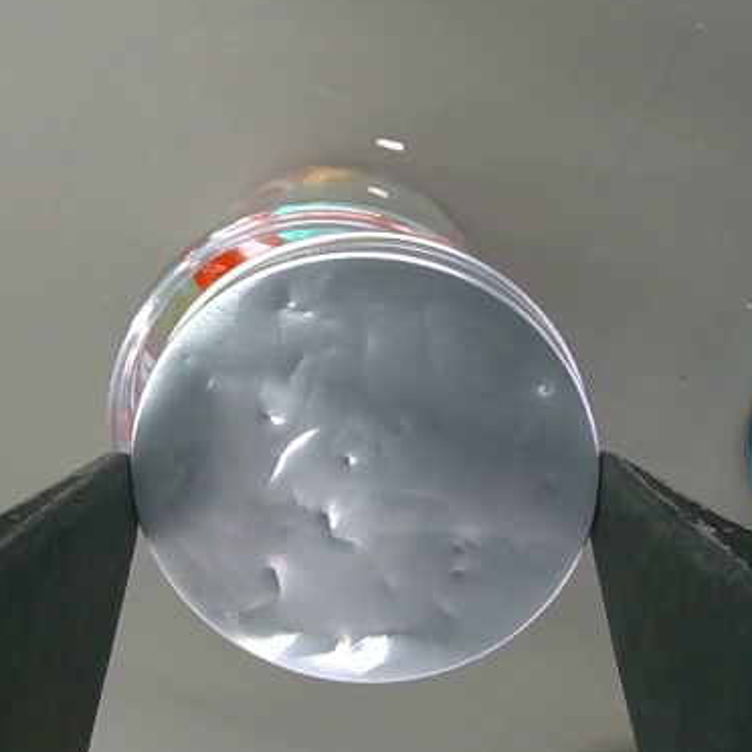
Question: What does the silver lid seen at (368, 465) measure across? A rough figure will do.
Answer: About 8 cm across.

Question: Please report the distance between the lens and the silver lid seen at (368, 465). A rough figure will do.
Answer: The camera is 14 cm from the silver lid seen at (368, 465).

